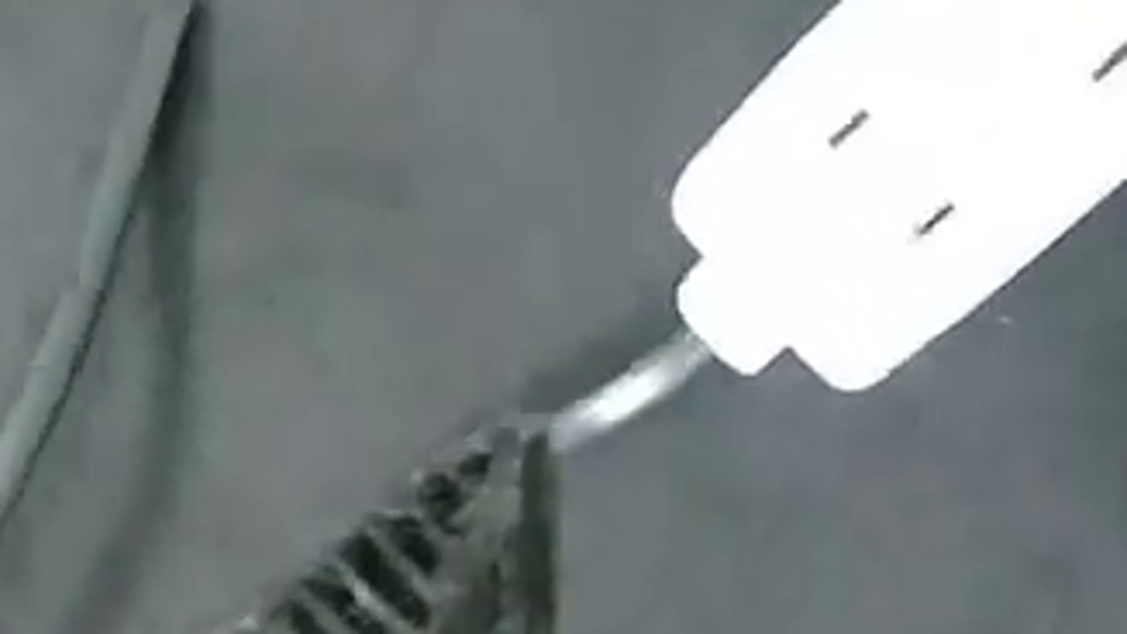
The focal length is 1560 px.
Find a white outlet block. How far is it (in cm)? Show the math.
Position in the image: (1035, 39)
Edges: (825, 18), (1038, 254)
Apparent span = √((1038 − 825)² + (254 − 18)²) = 318 px
Actual span ≈ 3.0 cm
Depth = focal length × actual span ÷ apparent span = 1560 × 3.0 ÷ 318 = 14.7 cm
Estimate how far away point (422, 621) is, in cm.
10.9
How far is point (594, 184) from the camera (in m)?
0.174
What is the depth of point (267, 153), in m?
0.183
